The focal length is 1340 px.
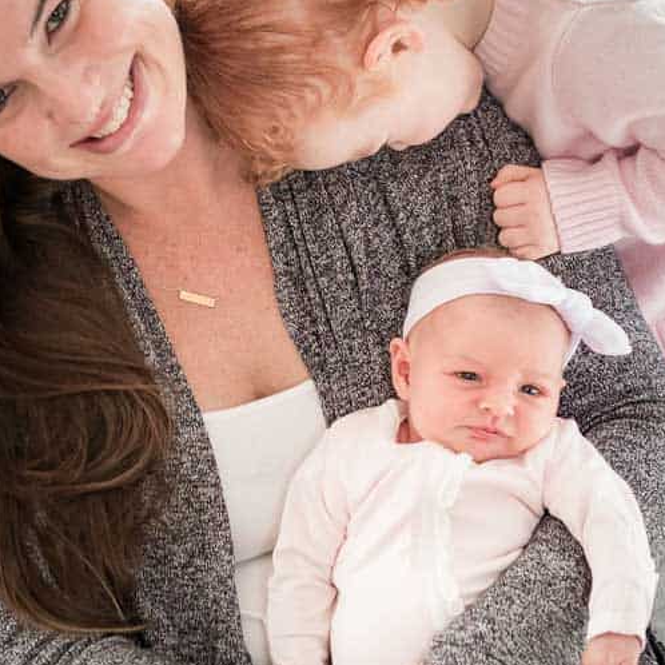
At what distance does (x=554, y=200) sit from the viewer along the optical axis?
1.27 metres

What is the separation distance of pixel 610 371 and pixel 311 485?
0.32m

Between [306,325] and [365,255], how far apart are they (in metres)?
0.09

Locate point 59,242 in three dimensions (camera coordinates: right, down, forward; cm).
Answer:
(-26, -9, 127)

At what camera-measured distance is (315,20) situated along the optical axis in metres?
1.20

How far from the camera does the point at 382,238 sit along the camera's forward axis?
1.31m

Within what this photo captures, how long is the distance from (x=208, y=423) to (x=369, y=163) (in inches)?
12.2

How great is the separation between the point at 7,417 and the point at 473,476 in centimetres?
42

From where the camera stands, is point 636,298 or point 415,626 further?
point 636,298

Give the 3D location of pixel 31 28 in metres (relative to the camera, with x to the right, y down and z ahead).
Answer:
(-0.24, -0.24, 1.08)

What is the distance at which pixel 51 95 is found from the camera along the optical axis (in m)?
1.10

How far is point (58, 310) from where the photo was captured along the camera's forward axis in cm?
123

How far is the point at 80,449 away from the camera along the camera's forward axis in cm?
120

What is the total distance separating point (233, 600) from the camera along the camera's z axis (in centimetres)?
122

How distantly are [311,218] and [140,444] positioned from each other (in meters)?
0.28

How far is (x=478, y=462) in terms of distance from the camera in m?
1.21

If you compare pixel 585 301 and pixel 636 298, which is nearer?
pixel 585 301

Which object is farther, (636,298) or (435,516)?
(636,298)

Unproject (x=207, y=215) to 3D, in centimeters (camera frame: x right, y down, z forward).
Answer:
(-12, -11, 131)

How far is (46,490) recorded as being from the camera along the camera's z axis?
1.18 meters

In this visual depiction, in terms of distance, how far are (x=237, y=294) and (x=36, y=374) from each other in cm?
21
